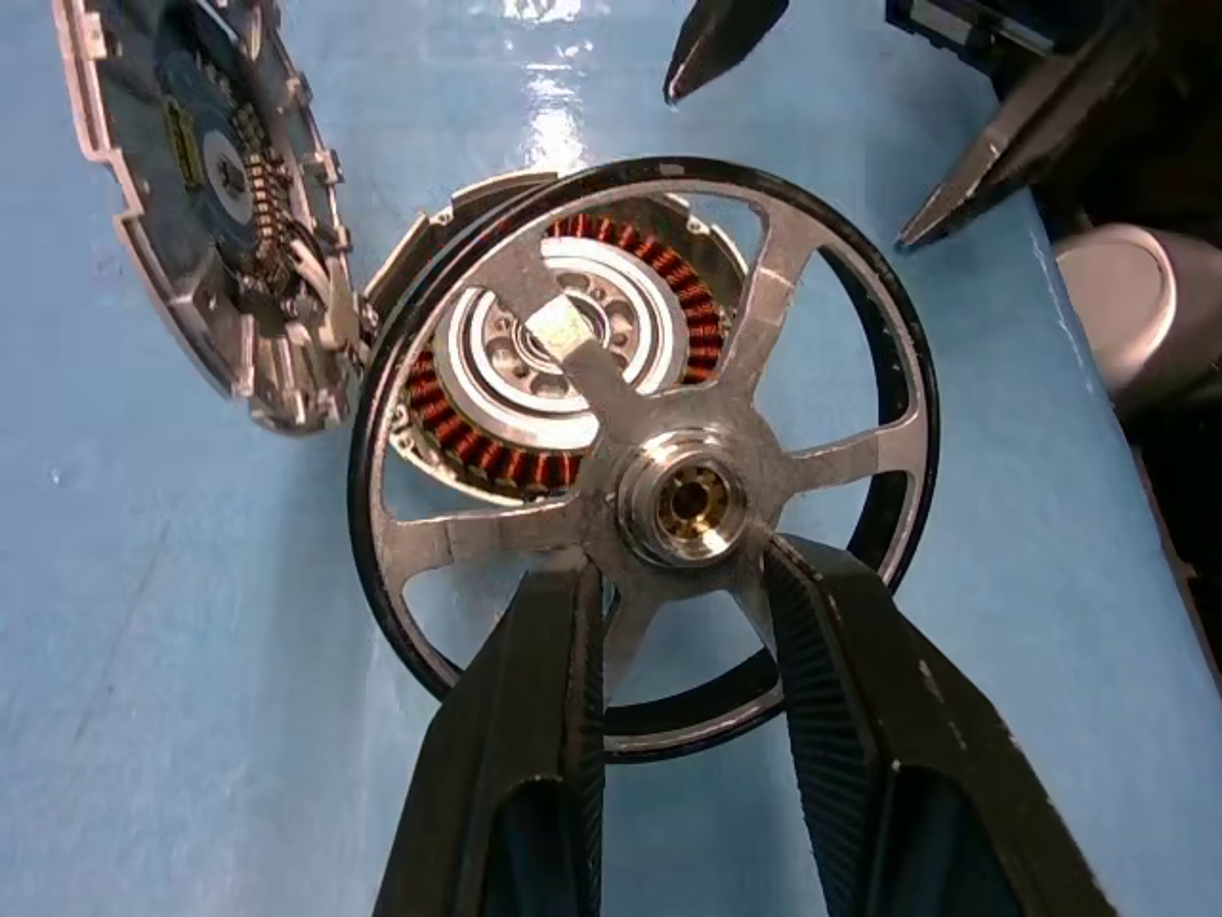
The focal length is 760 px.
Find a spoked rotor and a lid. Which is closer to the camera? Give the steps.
Spoked rotor: pixel (684, 482), depth ≈ 9.8 cm
Lid: pixel (188, 94), depth ≈ 12.2 cm
Compare the depths: 9.8 < 12.2
Closer: spoked rotor
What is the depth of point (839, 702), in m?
0.070
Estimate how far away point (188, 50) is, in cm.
12.6
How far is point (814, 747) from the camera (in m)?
0.076
